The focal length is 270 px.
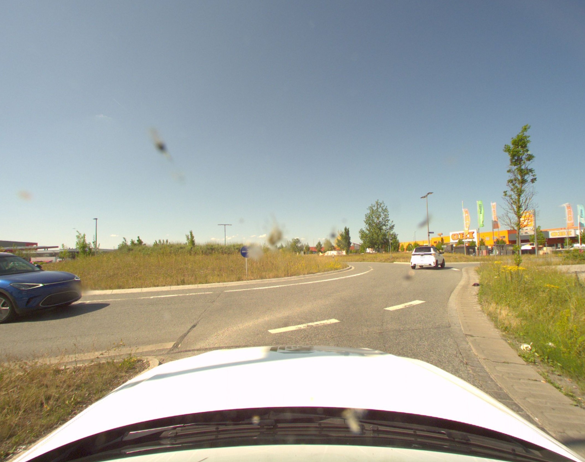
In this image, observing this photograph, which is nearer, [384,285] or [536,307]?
[536,307]

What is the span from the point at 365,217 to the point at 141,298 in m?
49.0

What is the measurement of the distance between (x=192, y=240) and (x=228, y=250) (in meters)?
3.72

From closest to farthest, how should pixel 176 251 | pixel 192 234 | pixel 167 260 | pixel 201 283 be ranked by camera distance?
pixel 201 283
pixel 167 260
pixel 176 251
pixel 192 234

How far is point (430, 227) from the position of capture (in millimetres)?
27882

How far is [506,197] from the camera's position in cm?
1212

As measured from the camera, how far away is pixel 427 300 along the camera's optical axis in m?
6.99

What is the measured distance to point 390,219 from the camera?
50.4 m

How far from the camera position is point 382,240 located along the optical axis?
50.1m

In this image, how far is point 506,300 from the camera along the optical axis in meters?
6.28

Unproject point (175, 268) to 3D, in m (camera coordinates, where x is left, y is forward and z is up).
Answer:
(5.94, 13.31, -1.88)

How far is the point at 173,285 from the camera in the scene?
10.6 meters

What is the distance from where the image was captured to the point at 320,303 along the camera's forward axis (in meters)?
6.89

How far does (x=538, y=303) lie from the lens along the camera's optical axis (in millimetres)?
5853

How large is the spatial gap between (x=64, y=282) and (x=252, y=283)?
601 cm

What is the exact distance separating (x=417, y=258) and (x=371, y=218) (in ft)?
121

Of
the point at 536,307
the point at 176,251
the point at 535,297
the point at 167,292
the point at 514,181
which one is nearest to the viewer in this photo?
the point at 536,307

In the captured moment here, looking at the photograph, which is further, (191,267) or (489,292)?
(191,267)

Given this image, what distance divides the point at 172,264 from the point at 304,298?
9575 millimetres

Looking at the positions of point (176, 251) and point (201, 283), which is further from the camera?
point (176, 251)

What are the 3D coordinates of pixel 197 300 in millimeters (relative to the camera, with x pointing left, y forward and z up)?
(2829, 7763, -2035)

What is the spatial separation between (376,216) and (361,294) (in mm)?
46891

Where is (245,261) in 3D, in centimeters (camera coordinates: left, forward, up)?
(289, 1613, -187)
